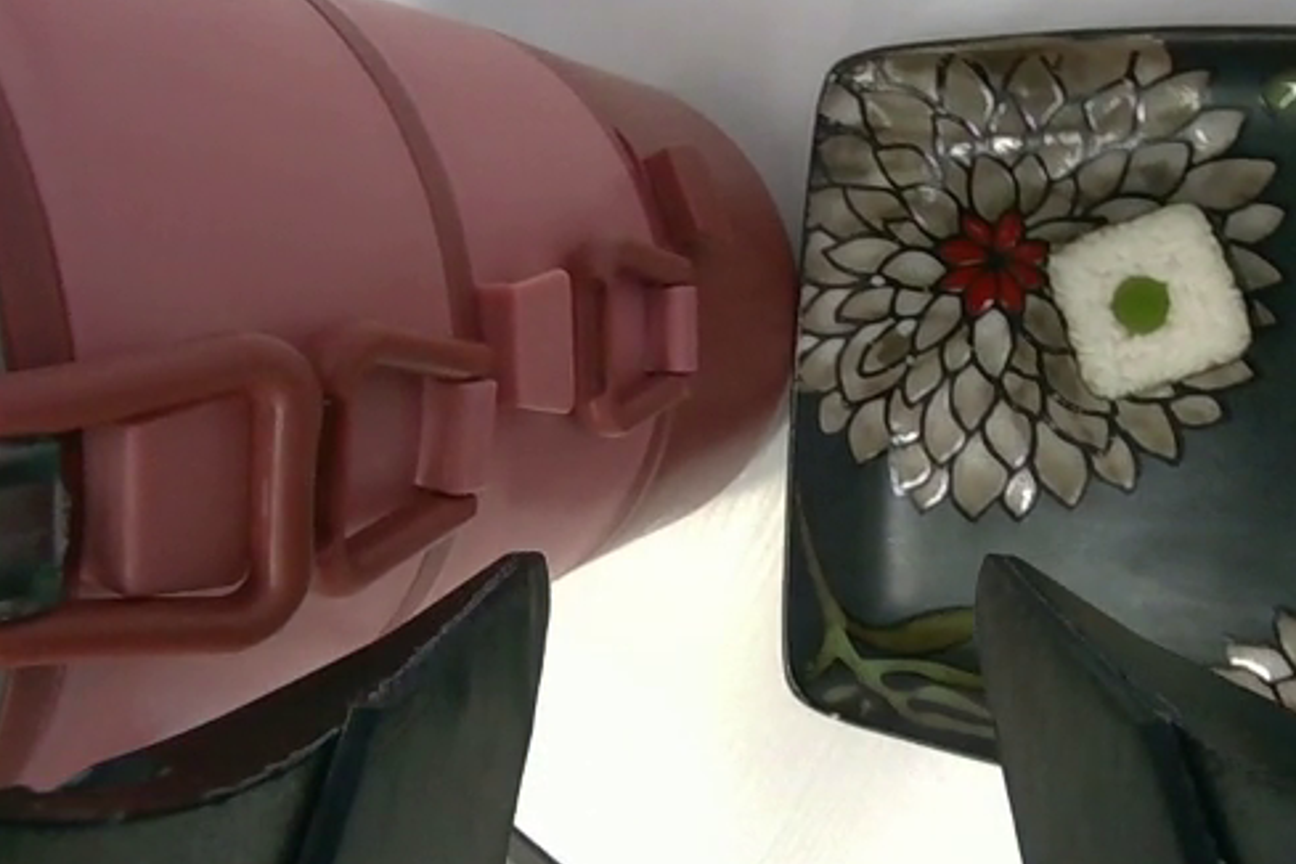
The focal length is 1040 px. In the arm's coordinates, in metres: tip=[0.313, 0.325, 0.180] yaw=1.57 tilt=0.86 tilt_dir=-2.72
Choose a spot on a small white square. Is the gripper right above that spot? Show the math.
Small white square: at (1170, 247)
Going straight down, the gripper lands at: (1009, 454)
Gap right in the image ≈ 0.043 m
Gap up in the image ≈ 0.054 m
Image right, in the arm's axes = (cos(yaw), sin(yaw)) = (cos(1.57), sin(1.57)) = (0.001, 1.000)
Image up, in the arm's axes = (-sin(yaw), cos(yaw)) = (-1.000, 0.001)
Move = gap right * image right + gap up * image up = 0.043 * (0.001, 1.000) + 0.054 * (-1.000, 0.001) = (-0.054, 0.043) m
New position = tip + move = (0.313, 0.325) + (-0.054, 0.043) = (0.259, 0.368) m
Distance to move = sqrt((-0.054)^2 + 0.043^2) = 0.069 m
Lined up (within 0.02 m)? 0.069 >= 0.02, so no
